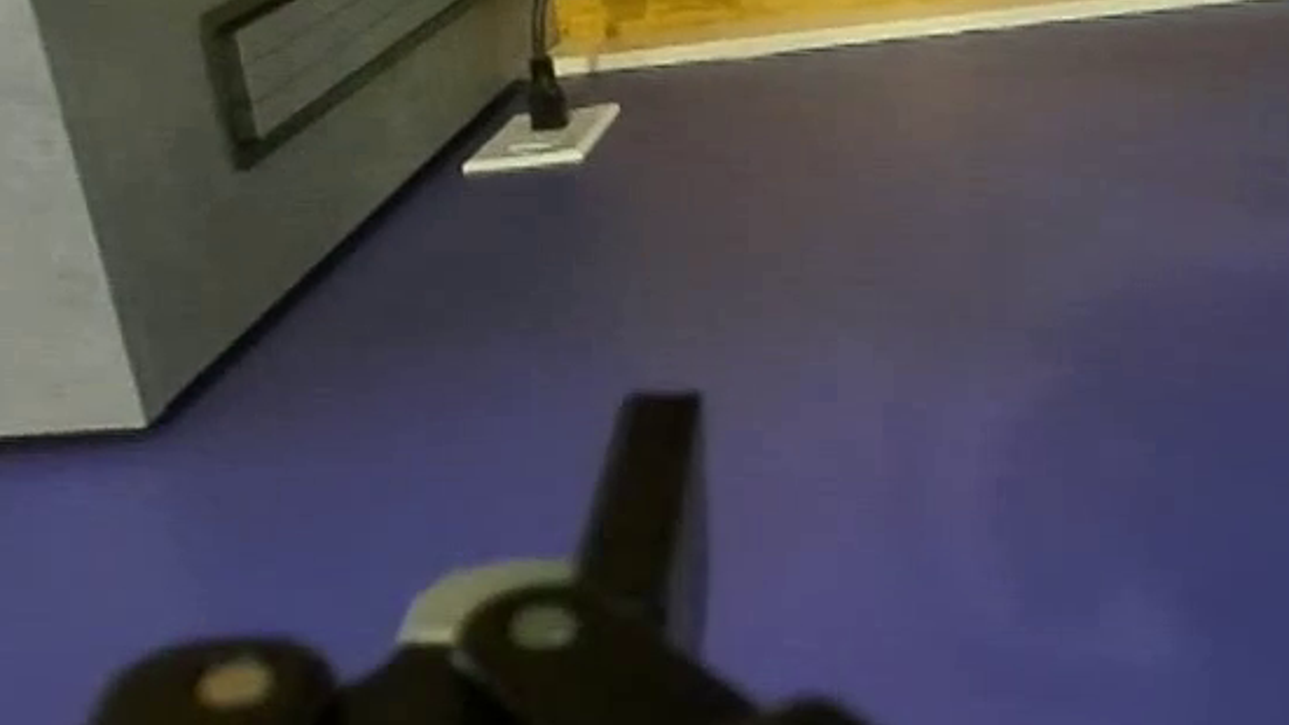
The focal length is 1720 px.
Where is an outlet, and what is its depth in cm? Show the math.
Position in the image: (581, 129)
Opposite edges: (473, 155), (607, 130)
Span in the image = √((607 − 473)² + (155 − 130)²) = 136 px
True span ≈ 8.9 cm
Depth = focal length × true span / span in the image = 1720 × 8.9 / 136 = 112.6 cm
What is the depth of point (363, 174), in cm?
96.2
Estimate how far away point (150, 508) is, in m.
0.675
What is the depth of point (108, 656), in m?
0.568
